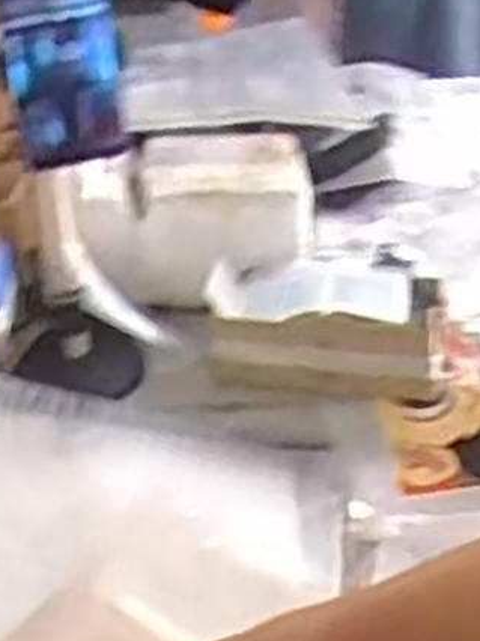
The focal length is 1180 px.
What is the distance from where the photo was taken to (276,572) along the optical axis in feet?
2.713

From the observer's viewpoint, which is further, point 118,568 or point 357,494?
point 357,494

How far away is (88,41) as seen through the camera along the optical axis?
83.5cm

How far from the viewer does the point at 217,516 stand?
854mm

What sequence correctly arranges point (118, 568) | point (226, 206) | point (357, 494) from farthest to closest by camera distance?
point (226, 206) → point (357, 494) → point (118, 568)

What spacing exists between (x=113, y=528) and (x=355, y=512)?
194 millimetres

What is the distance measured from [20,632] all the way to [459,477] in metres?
0.381

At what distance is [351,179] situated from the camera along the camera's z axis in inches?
50.11

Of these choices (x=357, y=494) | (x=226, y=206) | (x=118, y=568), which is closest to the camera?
(x=118, y=568)

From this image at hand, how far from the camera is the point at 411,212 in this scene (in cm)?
126.1

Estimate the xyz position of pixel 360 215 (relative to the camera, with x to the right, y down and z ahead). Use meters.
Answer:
(0.122, -0.106, 1.240)

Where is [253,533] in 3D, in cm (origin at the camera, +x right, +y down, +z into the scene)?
(1.0, 15.5, 85.3)

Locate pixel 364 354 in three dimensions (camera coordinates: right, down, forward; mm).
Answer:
(99, 28, 960)

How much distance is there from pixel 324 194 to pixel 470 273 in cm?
19.5

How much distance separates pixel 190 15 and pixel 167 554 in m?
0.961

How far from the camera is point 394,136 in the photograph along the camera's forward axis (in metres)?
1.345

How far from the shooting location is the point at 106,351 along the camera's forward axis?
3.263ft

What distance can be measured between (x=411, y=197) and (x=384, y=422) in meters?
0.386

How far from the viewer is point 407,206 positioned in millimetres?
1269

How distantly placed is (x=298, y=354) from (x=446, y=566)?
1.882 ft

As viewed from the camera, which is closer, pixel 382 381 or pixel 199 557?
pixel 199 557

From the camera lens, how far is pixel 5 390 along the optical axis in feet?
3.071

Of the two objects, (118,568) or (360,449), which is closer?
(118,568)
